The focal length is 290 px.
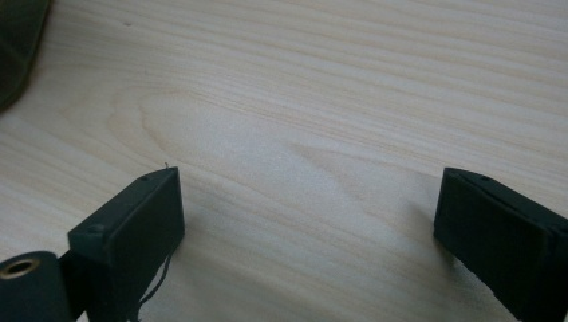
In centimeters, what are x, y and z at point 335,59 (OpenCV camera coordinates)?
(2.5, -4.8, 14.0)

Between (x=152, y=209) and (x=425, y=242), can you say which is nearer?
(x=152, y=209)

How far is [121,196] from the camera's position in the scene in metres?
0.068

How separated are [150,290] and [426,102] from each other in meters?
0.130

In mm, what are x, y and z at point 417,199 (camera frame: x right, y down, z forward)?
(49, 14, 107)

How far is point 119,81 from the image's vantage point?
134 millimetres

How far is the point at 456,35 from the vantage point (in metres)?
0.147

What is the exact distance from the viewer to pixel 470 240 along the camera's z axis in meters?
0.074

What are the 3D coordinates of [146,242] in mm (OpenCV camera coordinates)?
(-32, 19, 67)

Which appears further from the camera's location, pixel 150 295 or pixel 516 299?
pixel 150 295

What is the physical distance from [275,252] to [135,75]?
0.104m

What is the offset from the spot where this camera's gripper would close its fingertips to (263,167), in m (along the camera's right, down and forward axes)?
(-0.017, -0.004, 0.001)

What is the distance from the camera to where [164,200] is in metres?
0.074

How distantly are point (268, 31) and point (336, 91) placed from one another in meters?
0.051

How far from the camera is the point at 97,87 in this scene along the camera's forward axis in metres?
0.132

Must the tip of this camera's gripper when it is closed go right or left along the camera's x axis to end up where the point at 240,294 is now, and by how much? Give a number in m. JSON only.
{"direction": "left", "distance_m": 0.022}

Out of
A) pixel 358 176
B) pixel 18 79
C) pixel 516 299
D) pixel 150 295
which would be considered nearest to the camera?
pixel 516 299

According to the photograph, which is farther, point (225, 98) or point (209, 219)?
point (225, 98)

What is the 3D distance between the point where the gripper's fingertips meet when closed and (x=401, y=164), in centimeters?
3.7

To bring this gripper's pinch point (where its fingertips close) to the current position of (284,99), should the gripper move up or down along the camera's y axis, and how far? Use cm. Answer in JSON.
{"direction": "up", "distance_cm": 3.3}

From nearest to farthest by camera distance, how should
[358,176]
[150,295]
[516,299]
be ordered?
[516,299] → [150,295] → [358,176]

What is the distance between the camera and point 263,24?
5.97 inches

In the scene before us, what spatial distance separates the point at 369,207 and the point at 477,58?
98mm

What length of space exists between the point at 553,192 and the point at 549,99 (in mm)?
47

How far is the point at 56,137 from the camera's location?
0.119 metres

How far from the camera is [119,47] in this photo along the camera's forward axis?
0.144m

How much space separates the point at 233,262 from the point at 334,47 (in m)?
0.109
